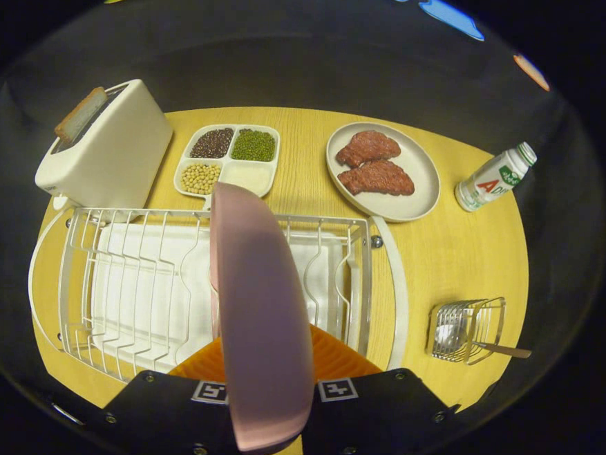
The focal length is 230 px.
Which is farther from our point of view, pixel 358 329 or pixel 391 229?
pixel 391 229

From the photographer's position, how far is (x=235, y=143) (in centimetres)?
32.7

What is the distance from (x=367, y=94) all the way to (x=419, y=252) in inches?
13.07

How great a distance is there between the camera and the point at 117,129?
18.8 cm

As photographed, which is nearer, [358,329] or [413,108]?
[358,329]

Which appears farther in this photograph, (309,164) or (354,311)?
(309,164)

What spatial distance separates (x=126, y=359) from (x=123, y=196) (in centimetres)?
28.2

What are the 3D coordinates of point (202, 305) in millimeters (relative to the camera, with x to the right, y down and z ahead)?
(-126, 115, 252)

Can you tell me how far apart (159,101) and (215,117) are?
0.14 metres

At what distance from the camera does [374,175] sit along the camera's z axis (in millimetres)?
317

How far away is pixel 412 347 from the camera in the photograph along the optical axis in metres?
0.25

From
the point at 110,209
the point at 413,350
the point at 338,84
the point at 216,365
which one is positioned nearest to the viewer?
the point at 216,365

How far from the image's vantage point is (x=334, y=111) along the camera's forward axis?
393mm

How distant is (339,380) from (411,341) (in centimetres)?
26.2

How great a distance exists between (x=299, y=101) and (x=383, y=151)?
192 mm

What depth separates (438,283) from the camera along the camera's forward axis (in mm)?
287

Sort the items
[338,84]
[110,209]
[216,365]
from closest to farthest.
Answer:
[216,365]
[110,209]
[338,84]

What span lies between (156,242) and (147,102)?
0.818ft

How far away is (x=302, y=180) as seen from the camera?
12.84 inches

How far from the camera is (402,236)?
30.9 cm

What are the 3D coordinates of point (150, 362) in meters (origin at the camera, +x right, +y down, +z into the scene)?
(-0.213, 0.224, 0.212)

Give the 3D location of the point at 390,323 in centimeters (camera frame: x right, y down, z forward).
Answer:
(12.1, 14.5, 26.5)

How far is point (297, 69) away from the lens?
0.974 feet
